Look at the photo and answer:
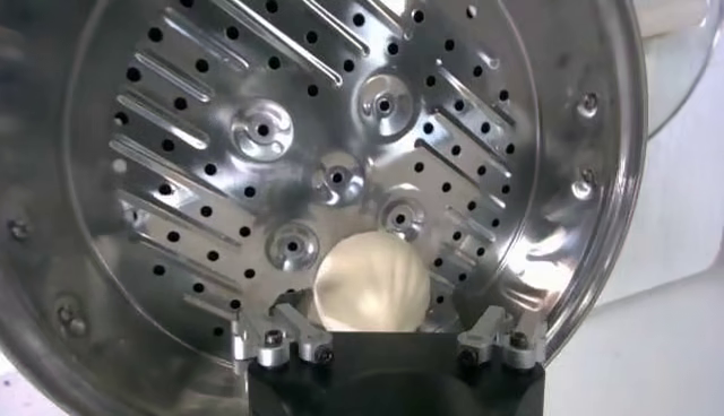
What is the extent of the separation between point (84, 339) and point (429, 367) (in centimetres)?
16.0

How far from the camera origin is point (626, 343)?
1.505 feet

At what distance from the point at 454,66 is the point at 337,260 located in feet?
0.456

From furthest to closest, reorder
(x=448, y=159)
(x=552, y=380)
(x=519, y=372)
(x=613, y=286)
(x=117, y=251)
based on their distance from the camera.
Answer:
(x=613, y=286) → (x=552, y=380) → (x=448, y=159) → (x=117, y=251) → (x=519, y=372)

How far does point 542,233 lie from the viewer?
244 mm

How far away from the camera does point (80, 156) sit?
179 millimetres

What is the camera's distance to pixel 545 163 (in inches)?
9.72

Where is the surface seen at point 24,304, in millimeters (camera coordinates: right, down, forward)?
(-139, 39, 150)

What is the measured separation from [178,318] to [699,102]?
0.606m

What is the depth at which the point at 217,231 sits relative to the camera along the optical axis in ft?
0.697

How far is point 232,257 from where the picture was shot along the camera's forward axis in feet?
0.719

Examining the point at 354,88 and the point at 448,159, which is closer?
the point at 354,88

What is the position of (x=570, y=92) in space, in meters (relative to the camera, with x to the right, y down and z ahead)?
(0.117, -0.067, 0.211)

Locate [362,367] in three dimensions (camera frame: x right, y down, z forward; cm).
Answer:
(-0.1, 6.1, 14.2)

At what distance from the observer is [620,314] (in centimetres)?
50.4

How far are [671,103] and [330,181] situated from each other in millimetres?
461

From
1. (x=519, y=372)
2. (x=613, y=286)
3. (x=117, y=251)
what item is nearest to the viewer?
(x=519, y=372)

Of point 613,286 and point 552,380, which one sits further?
point 613,286

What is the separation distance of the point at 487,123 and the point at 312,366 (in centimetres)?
17.9

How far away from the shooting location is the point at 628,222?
196 mm

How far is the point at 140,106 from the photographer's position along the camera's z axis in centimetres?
18.6

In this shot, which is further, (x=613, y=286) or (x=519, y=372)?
(x=613, y=286)

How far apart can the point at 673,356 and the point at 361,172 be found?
460 millimetres
